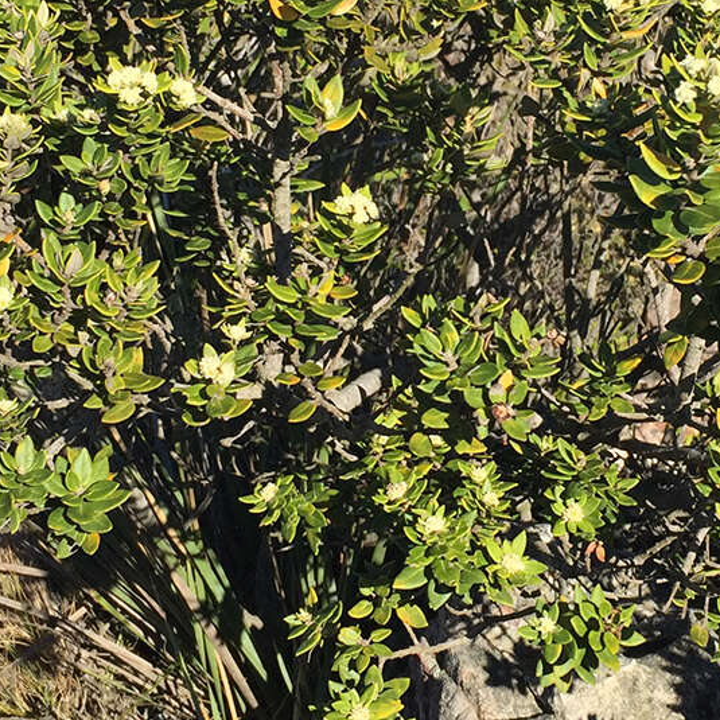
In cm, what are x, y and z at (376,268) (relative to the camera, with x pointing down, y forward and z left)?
(-43, 481, -8)

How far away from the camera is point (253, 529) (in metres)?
5.43

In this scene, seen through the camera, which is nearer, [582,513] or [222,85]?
[582,513]

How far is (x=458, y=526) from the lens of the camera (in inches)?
127

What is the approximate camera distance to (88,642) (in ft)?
17.5

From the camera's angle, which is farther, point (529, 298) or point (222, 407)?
point (529, 298)

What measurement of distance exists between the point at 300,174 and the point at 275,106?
0.55m

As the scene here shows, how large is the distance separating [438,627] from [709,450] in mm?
1626

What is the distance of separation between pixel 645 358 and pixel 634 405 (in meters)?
0.32

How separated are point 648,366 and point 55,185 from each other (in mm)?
2400

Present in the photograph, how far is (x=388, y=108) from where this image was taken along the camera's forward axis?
3.67 m

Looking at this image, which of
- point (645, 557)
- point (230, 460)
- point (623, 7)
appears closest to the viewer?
point (623, 7)

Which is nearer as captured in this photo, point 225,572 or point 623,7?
point 623,7

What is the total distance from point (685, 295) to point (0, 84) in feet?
8.28

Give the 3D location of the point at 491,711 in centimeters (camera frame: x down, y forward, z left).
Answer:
(126, 400, -49)

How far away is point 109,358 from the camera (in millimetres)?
3147

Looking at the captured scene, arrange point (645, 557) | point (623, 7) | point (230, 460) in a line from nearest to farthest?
point (623, 7), point (645, 557), point (230, 460)

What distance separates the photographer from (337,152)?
13.5ft

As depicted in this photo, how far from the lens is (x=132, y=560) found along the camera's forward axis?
5.07 meters

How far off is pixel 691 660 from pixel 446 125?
2240 mm

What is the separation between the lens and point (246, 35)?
3.98 m

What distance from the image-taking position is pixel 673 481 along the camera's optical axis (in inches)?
150

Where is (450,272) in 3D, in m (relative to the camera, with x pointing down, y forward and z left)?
(-0.45, 5.25, -0.46)
